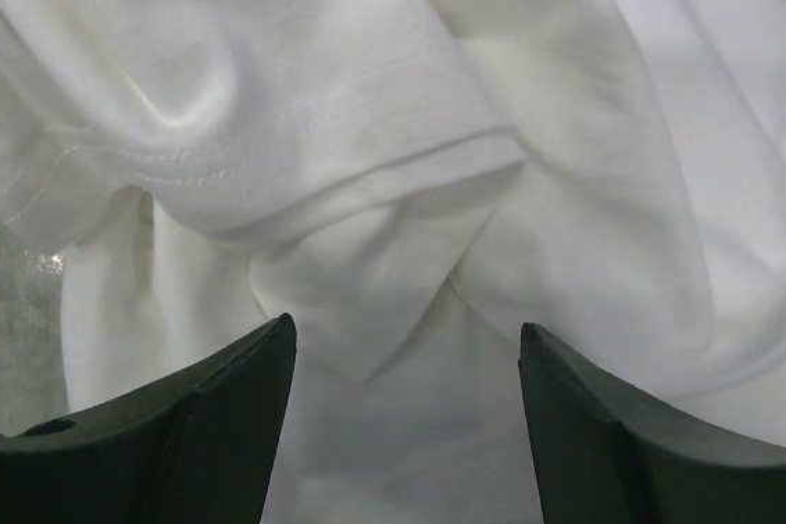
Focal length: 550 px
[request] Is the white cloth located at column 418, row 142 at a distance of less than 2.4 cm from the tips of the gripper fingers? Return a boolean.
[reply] False
